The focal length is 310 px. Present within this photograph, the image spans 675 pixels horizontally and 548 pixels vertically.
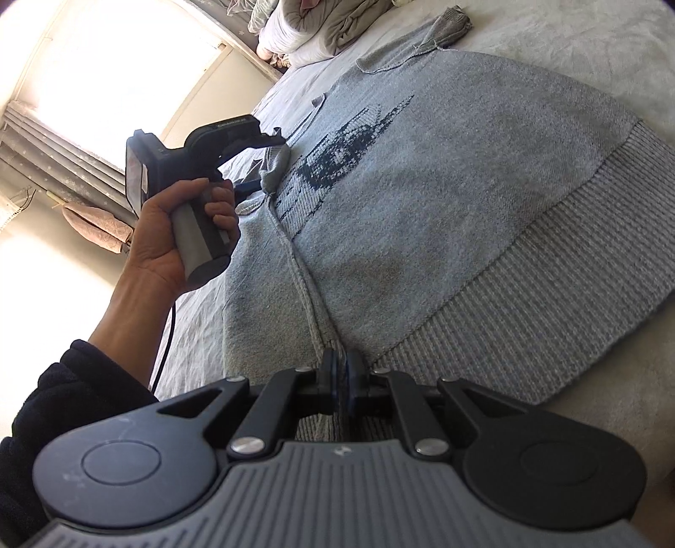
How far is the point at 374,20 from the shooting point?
602 mm

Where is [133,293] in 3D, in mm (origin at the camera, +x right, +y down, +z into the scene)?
(-176, 12, 224)

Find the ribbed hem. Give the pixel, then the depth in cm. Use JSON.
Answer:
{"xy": [527, 303], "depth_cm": 10.8}

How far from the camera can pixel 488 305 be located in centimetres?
11.6

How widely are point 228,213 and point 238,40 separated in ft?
7.77

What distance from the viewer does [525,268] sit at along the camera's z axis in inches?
4.44

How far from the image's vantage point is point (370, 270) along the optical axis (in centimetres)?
17.4

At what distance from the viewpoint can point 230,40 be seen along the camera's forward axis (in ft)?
5.83

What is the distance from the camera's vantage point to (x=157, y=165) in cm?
23.8

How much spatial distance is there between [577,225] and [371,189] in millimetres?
136

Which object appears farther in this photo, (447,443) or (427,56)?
(427,56)

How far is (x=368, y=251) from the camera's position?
183 millimetres

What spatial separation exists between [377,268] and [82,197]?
9.978 ft

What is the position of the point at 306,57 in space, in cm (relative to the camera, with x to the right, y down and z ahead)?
(-11.7, -76.3, 87.8)

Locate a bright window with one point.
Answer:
[105, 55]

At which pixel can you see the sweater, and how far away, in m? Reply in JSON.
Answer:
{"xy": [443, 189], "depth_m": 0.160}

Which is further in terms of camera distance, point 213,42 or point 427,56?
point 213,42

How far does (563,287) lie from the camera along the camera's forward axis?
0.10 metres

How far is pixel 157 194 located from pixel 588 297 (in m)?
0.32

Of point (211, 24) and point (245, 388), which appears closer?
point (245, 388)
